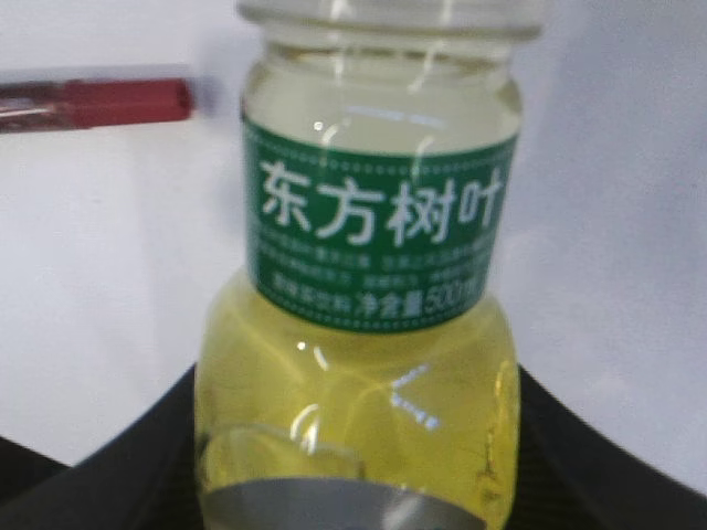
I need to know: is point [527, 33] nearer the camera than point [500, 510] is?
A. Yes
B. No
B
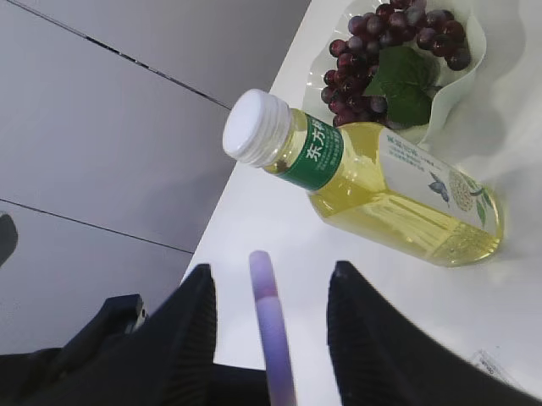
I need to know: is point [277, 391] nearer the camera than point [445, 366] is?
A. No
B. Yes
A
